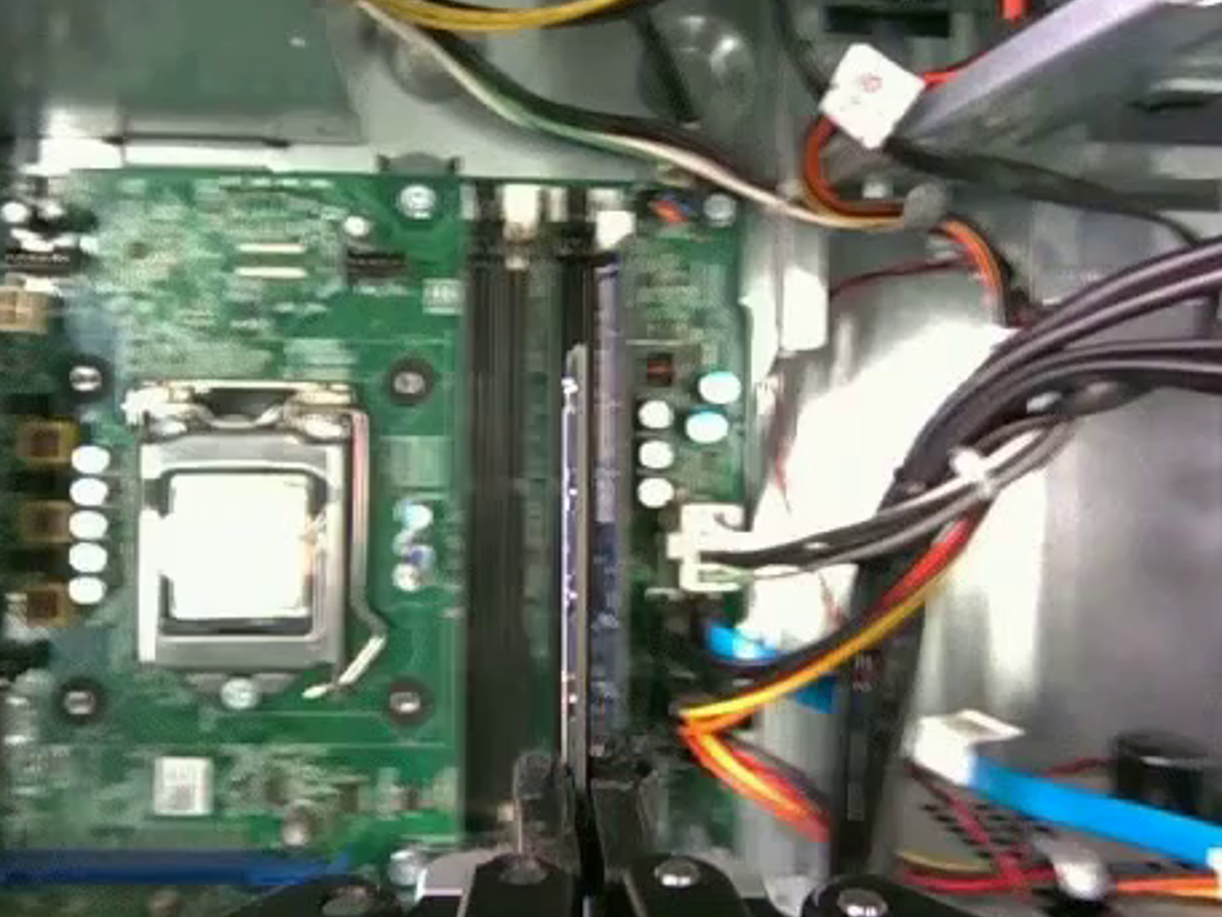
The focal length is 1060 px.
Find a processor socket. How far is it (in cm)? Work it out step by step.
Location: (255, 517)
Edges: (247, 383), (247, 669)
Size in the image = 669 - 383 = 286 px
Actual size ≈ 6.6 cm
Depth = focal length * actual size / size in the image = 1060 * 6.6 / 286 = 24.5 cm
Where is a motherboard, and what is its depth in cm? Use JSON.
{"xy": [159, 538], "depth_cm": 24.1}
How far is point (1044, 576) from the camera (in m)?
0.28
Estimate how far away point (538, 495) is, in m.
0.25
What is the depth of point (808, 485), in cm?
27.2
